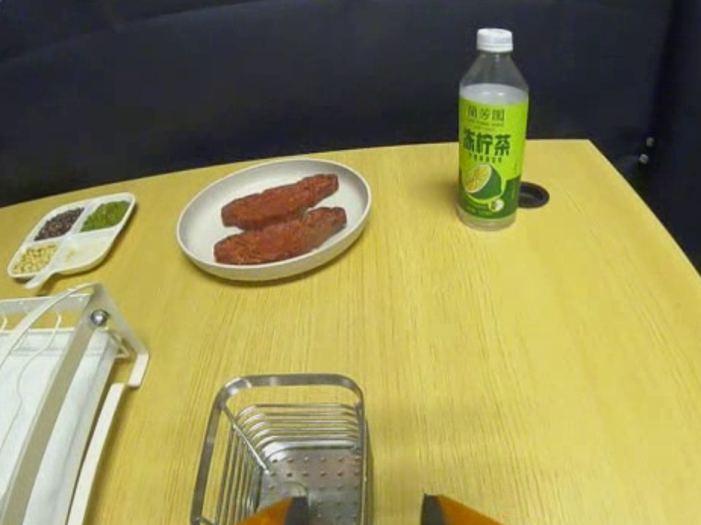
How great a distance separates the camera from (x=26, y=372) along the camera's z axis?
358 millimetres

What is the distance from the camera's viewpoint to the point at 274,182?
547 mm

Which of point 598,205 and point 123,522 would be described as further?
point 598,205

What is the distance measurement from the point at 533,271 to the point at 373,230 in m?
0.157

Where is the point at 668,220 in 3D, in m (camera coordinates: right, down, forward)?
(0.596, -0.107, 0.799)

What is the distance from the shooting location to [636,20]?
24.38 inches

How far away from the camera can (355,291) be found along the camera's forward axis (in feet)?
1.332

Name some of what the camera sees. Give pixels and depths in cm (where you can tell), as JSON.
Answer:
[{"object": "metal wire basket", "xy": [289, 447]}, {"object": "green-labelled bottle", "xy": [494, 133], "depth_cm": 39.1}]

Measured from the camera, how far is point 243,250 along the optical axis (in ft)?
1.453

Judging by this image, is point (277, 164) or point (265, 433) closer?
point (265, 433)

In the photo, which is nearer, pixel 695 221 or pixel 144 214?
pixel 144 214

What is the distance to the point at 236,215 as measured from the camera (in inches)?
19.38

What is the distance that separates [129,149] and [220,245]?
1.210 ft

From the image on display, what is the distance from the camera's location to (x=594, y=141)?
772 mm

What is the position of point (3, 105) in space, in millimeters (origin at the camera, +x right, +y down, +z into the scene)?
(-538, -296, 597)

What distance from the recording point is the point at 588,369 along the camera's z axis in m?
0.311

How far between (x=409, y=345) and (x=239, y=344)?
130mm

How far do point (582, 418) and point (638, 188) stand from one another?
76.8cm
